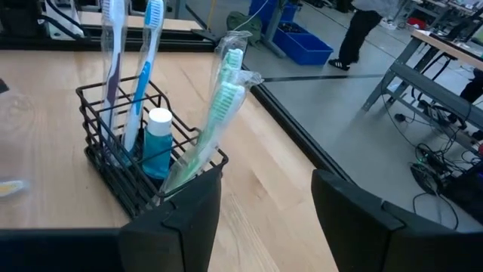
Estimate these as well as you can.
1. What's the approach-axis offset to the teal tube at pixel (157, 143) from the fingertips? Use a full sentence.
The fingertips would come level with the teal tube at pixel (157, 143) after a forward move of 0.136 metres.
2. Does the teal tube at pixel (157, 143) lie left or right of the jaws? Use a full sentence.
Relative to my fingers, the teal tube at pixel (157, 143) is on my left.
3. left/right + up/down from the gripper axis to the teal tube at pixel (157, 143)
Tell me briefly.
You'd move 0.099 metres left and 0.038 metres down.
